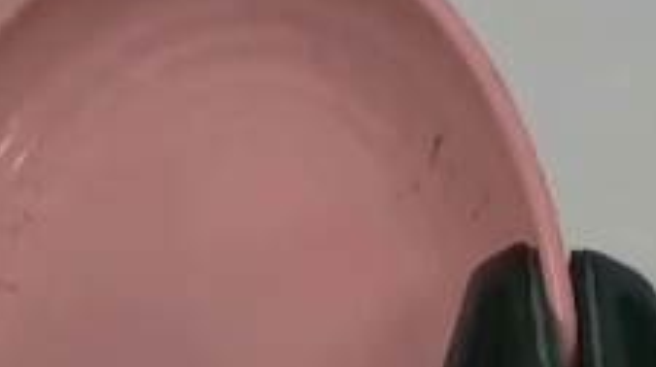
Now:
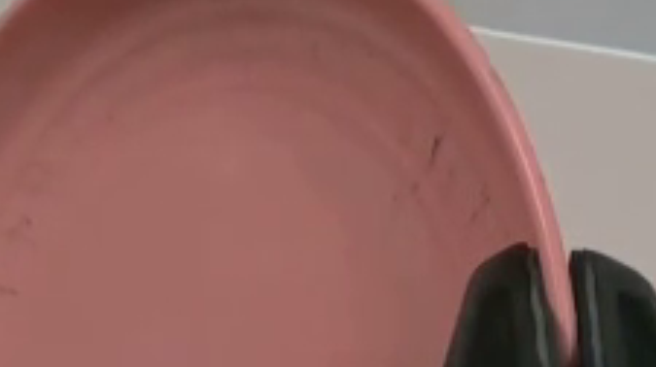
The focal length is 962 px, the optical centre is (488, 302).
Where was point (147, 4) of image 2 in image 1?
moved
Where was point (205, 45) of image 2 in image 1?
moved
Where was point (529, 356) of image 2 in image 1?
on the gripper
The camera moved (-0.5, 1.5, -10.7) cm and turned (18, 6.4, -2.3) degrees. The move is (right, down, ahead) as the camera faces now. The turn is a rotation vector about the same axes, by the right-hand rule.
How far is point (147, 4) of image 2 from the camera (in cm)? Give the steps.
Match in image 1: it moved, so can't triangulate
Depth by eye ≈ 17.8 cm
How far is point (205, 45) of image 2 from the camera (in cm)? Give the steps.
Match in image 1: it moved, so can't triangulate
Depth by eye ≈ 17.7 cm
